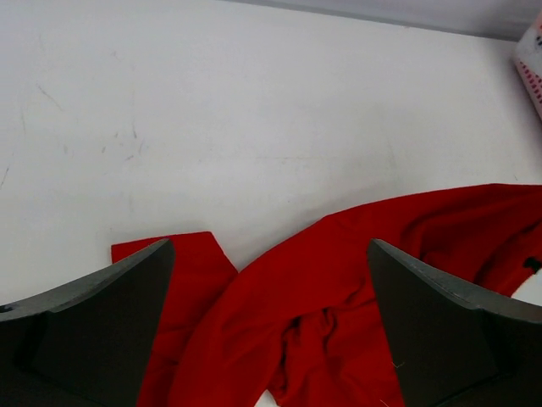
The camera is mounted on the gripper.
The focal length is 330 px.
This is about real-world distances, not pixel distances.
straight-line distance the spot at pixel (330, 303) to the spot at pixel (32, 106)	37.9 cm
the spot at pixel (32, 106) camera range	35.5 cm
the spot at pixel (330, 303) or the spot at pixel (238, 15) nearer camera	the spot at pixel (330, 303)
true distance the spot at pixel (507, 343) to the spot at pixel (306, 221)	32.5 cm
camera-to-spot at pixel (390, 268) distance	12.2 cm
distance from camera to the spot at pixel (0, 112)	34.4 cm
